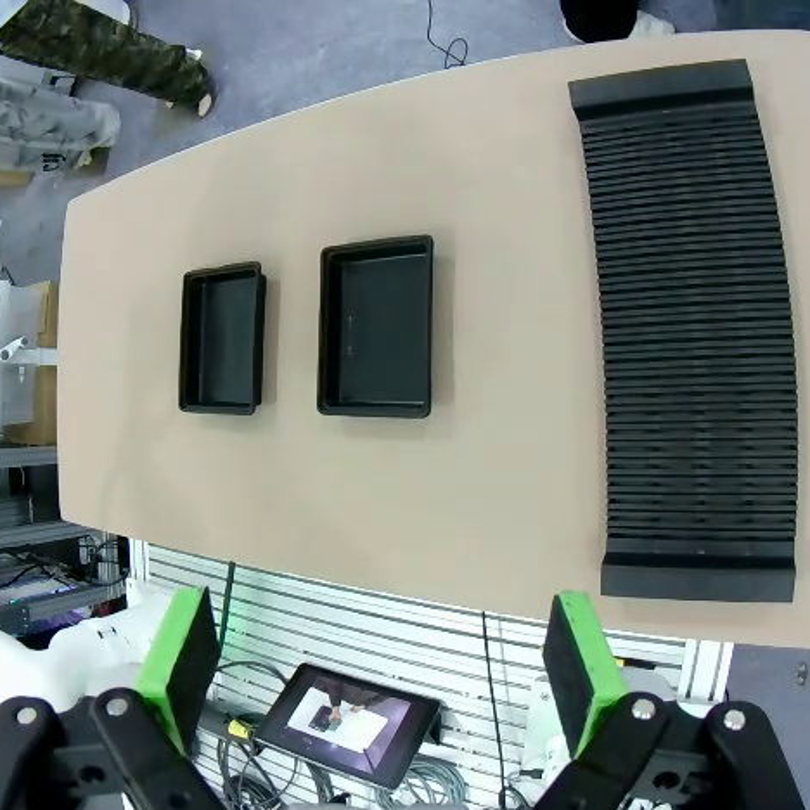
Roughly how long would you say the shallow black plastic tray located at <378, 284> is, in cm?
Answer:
About 18.9cm
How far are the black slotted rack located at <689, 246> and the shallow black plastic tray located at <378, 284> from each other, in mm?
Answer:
About 336mm
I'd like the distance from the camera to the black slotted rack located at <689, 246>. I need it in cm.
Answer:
About 48.7cm
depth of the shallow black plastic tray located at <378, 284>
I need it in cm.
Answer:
About 67.7cm
